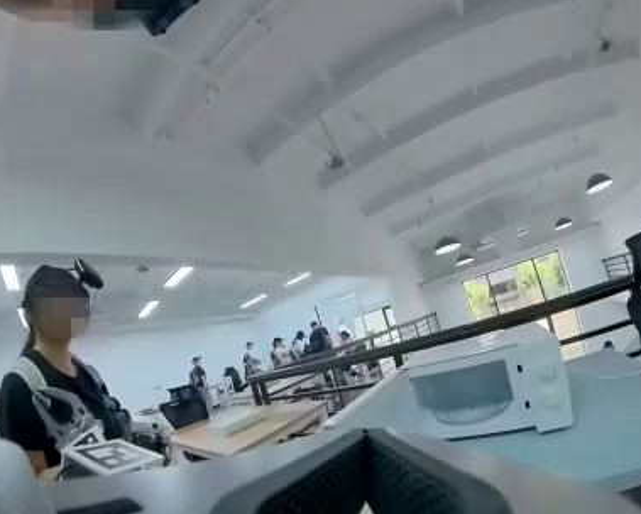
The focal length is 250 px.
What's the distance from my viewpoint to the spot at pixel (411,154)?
4.38 metres
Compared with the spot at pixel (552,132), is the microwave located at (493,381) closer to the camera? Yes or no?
Yes
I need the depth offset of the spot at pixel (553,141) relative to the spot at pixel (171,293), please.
-1.88 metres
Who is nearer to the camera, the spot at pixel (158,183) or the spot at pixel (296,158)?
The spot at pixel (158,183)
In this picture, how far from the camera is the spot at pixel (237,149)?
3.35 metres
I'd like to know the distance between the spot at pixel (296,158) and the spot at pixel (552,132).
4.79 metres
